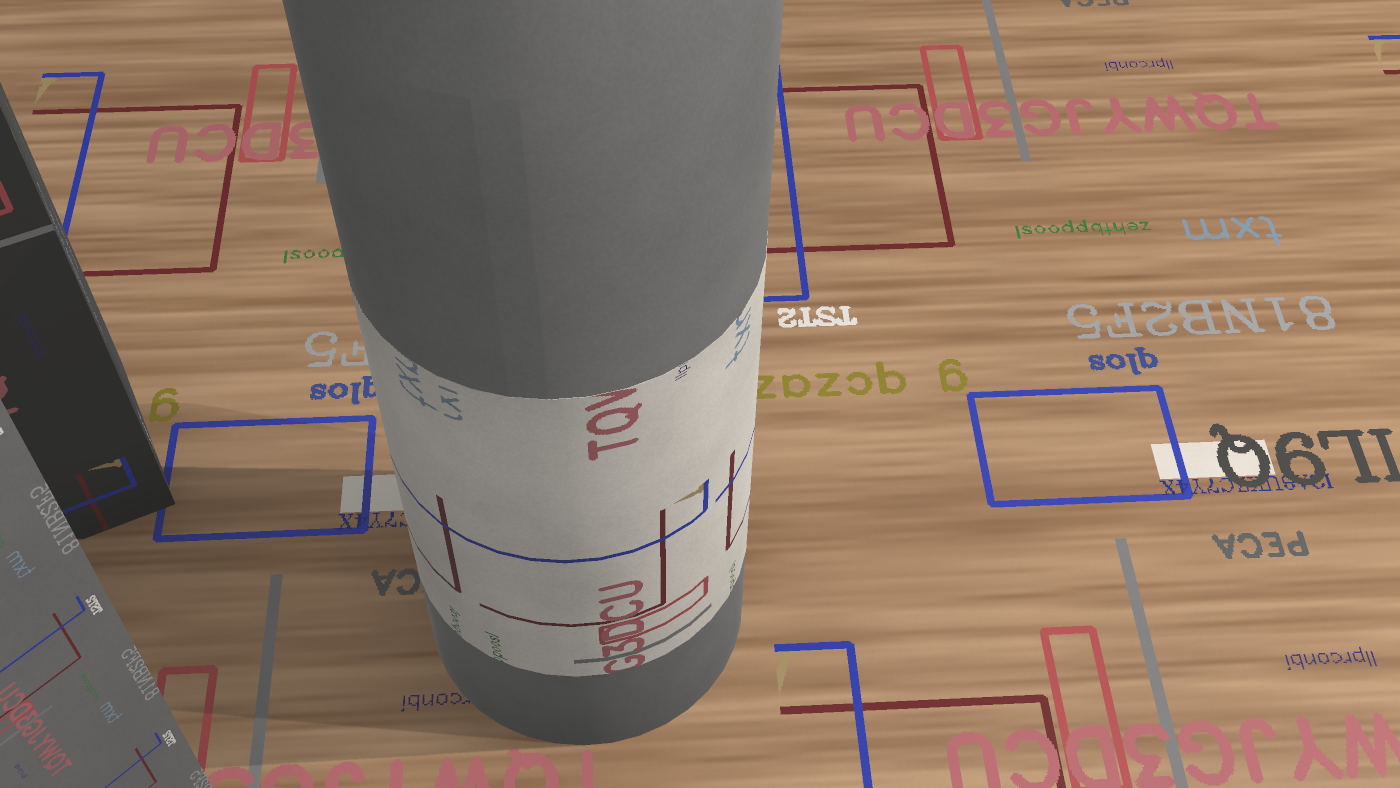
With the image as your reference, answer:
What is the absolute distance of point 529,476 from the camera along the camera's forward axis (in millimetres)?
338

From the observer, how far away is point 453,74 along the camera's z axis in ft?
0.832

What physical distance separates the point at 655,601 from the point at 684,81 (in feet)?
0.526

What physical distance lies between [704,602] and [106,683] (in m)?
0.147

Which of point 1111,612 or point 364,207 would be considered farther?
point 1111,612

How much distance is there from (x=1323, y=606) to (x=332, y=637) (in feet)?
0.923

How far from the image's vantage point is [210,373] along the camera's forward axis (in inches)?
20.23

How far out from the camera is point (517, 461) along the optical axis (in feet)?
1.095

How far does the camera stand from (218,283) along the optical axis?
53.6cm

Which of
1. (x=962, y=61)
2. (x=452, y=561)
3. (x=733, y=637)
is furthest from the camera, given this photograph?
(x=962, y=61)

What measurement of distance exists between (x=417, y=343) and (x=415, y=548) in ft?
0.343

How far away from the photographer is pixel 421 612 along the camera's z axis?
46.4cm

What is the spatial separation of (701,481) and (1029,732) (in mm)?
141

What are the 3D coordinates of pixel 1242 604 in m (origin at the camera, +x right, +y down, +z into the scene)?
(0.155, 0.060, 0.469)

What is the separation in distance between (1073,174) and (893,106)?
0.226 feet

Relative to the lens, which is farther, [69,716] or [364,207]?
[69,716]

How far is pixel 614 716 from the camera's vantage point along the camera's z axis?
42.9 centimetres

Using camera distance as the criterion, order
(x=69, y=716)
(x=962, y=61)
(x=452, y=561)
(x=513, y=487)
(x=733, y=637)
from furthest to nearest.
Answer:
(x=962, y=61)
(x=733, y=637)
(x=452, y=561)
(x=513, y=487)
(x=69, y=716)

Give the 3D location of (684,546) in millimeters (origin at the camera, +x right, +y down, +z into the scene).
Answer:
(-4, 35, 377)

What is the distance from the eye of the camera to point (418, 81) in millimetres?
255

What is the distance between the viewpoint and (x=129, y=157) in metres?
0.570

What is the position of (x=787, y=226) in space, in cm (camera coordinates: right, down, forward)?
(3.0, -5.7, 55.5)
